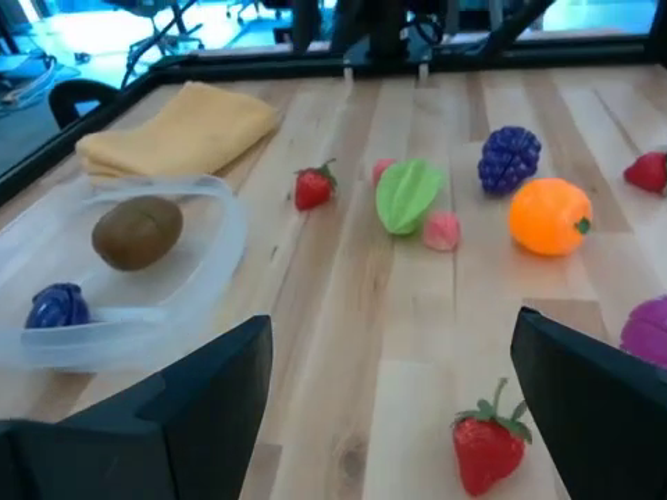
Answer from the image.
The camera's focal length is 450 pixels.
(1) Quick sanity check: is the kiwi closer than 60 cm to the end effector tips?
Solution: Yes
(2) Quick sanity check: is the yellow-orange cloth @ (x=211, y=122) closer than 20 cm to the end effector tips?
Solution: No
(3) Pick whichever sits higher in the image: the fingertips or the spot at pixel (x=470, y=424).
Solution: The fingertips
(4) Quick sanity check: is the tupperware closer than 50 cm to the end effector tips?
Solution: Yes
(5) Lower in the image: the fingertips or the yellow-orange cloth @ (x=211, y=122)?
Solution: The fingertips
